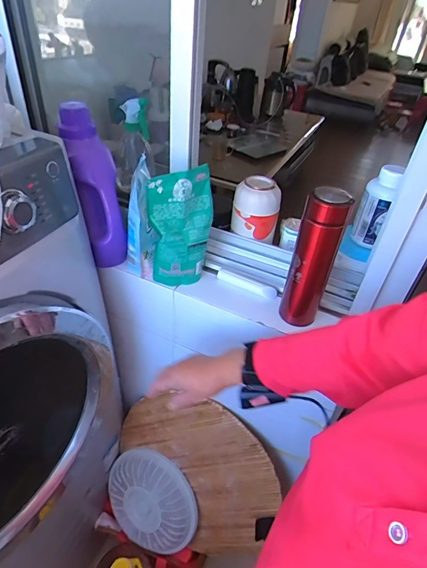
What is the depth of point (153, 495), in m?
0.89
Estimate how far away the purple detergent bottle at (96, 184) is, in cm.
64.8
